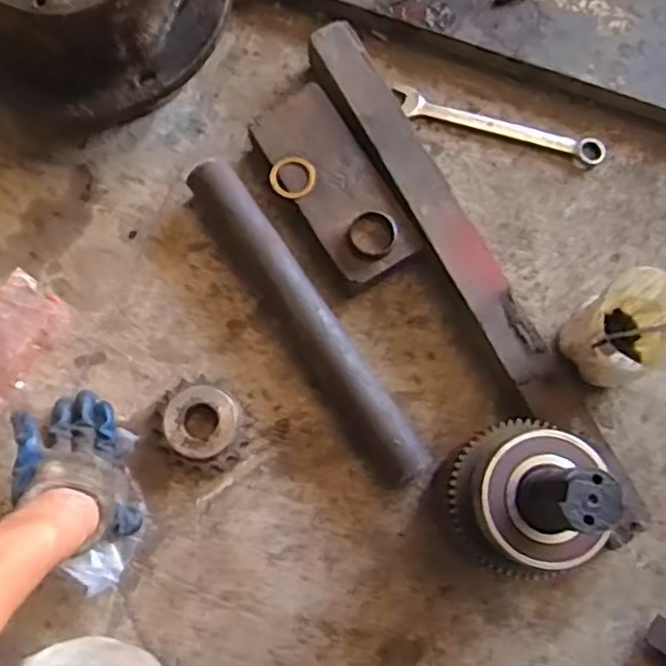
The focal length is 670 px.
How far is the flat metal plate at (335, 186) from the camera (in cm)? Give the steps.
Endpoints: (277, 103), (389, 270)
Physical span ≈ 21.9 cm
Span in pixels = √((389 - 277)² + (270 - 103)²) = 201 px
Distance from the camera = focal length × physical span / span in pixels = 670 × 21.9 / 201 = 73.0 cm
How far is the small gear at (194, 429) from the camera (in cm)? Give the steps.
Endpoints: (152, 422), (249, 422)
Physical span ≈ 9.8 cm
Span in pixels = 249 - 152 = 97 px
Distance from the camera = focal length × physical span / span in pixels = 670 × 9.8 / 97 = 67.7 cm
